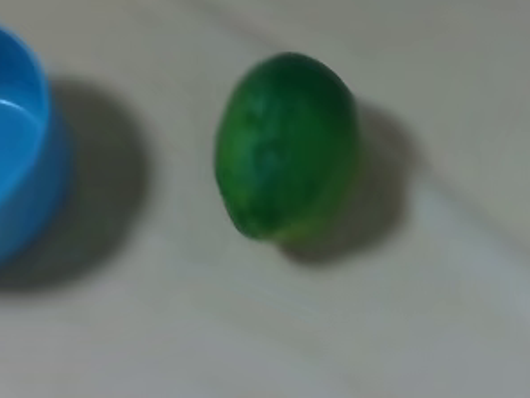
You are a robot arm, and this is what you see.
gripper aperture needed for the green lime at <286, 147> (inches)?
Roughly 2.4 in.
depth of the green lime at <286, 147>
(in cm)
Depth: 43.2 cm.
